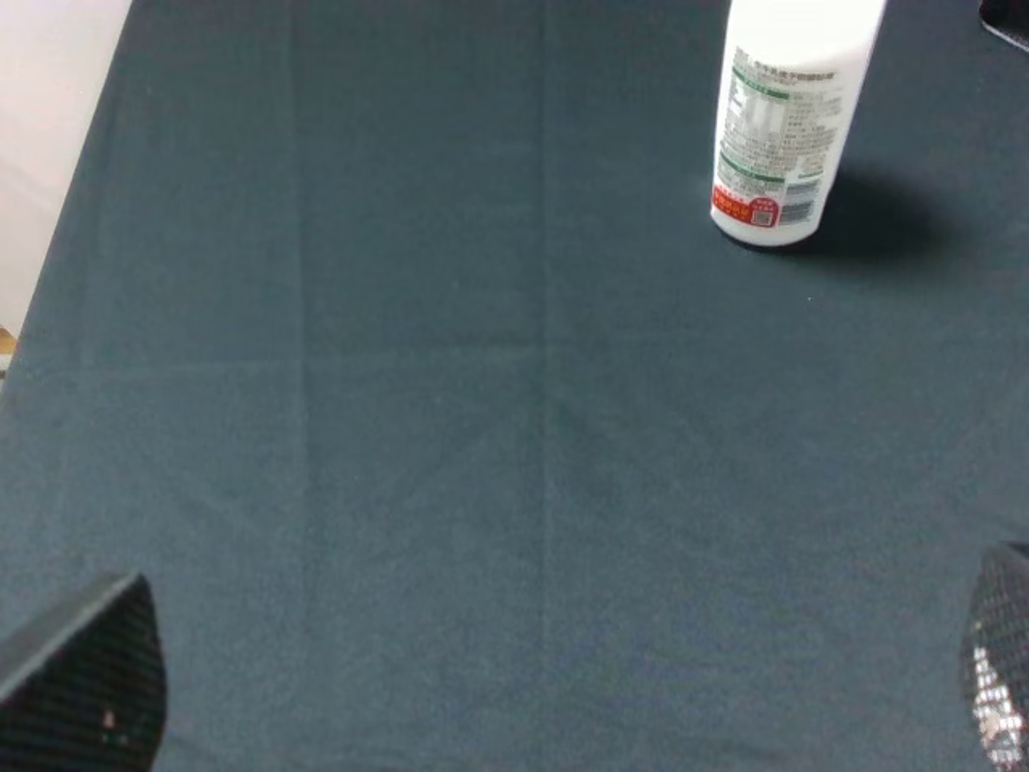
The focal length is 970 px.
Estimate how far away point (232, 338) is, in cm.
40.4
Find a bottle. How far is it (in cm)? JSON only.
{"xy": [798, 55], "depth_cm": 33.2}
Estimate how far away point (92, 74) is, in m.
0.680
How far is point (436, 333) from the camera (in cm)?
40.1
